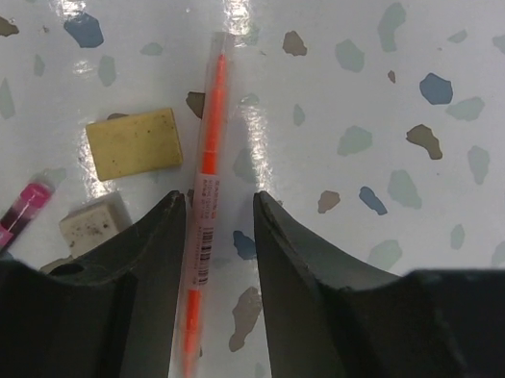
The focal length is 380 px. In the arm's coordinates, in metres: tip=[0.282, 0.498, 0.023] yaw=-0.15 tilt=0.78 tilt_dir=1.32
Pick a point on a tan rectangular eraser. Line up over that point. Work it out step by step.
Tan rectangular eraser: pixel (136, 143)
Where the gripper would land: (216, 196)
Error right in the picture ≈ -0.031 m
Error up in the picture ≈ 0.023 m
Picture right, in the arm's axes = (cos(yaw), sin(yaw)) = (cos(-0.15), sin(-0.15)) = (0.989, -0.149)
Picture up, in the arm's axes = (-sin(yaw), cos(yaw)) = (0.149, 0.989)
Move = error right × picture right + error up × picture up = -0.031 × (0.989, -0.149) + 0.023 × (0.149, 0.989) = (-0.027, 0.027) m
Target = tip + move = (0.282, 0.498) + (-0.027, 0.027) = (0.255, 0.525) m
Distance to move = √((-0.027)² + 0.027²) = 0.038 m
Lined up before the move (within 0.02 m)? 0.038 ≥ 0.02, so no
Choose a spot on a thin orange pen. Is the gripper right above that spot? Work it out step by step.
Thin orange pen: pixel (214, 118)
Where the gripper would land: (216, 196)
Error right in the picture ≈ -0.001 m
Error up in the picture ≈ 0.031 m
Picture right, in the arm's axes = (cos(yaw), sin(yaw)) = (cos(-0.15), sin(-0.15)) = (0.989, -0.149)
Picture up, in the arm's axes = (-sin(yaw), cos(yaw)) = (0.149, 0.989)
Move = error right × picture right + error up × picture up = -0.001 × (0.989, -0.149) + 0.031 × (0.149, 0.989) = (0.004, 0.031) m
Target = tip + move = (0.282, 0.498) + (0.004, 0.031) = (0.286, 0.529) m
Distance to move = √(0.004² + 0.031²) = 0.031 m
Lined up (within 0.02 m)? 0.031 ≥ 0.02, so no
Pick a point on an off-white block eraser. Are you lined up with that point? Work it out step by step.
Off-white block eraser: pixel (93, 221)
Where the gripper would land: (216, 196)
Error right in the picture ≈ -0.047 m
Error up in the picture ≈ -0.007 m
Picture right, in the arm's axes = (cos(yaw), sin(yaw)) = (cos(-0.15), sin(-0.15)) = (0.989, -0.149)
Picture up, in the arm's axes = (-sin(yaw), cos(yaw)) = (0.149, 0.989)
Move = error right × picture right + error up × picture up = -0.047 × (0.989, -0.149) + (-0.007) × (0.149, 0.989) = (-0.048, 0.000) m
Target = tip + move = (0.282, 0.498) + (-0.048, 0.000) = (0.234, 0.498) m
Distance to move = √((-0.048)² + 0.000²) = 0.048 m
Lined up (within 0.02 m)? 0.048 ≥ 0.02, so no
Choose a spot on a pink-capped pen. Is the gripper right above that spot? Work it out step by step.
Pink-capped pen: pixel (12, 219)
Where the gripper would land: (216, 196)
Error right in the picture ≈ -0.080 m
Error up in the picture ≈ -0.007 m
Picture right, in the arm's axes = (cos(yaw), sin(yaw)) = (cos(-0.15), sin(-0.15)) = (0.989, -0.149)
Picture up, in the arm's axes = (-sin(yaw), cos(yaw)) = (0.149, 0.989)
Move = error right × picture right + error up × picture up = -0.080 × (0.989, -0.149) + (-0.007) × (0.149, 0.989) = (-0.080, 0.005) m
Target = tip + move = (0.282, 0.498) + (-0.080, 0.005) = (0.202, 0.503) m
Distance to move = √((-0.080)² + 0.005²) = 0.080 m
Lined up (within 0.02 m)? 0.080 ≥ 0.02, so no
